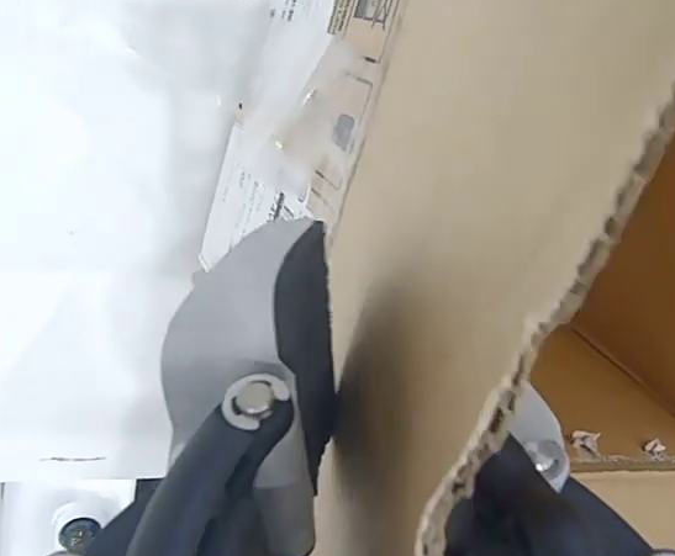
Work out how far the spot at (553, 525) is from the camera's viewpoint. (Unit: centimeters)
7.6 cm
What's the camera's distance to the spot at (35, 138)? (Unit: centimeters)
28.5 cm
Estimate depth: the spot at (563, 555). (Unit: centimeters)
7.1 cm
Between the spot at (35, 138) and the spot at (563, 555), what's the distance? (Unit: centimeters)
29.3 cm
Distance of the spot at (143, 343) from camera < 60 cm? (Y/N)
Y
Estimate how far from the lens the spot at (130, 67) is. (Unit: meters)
0.284 m
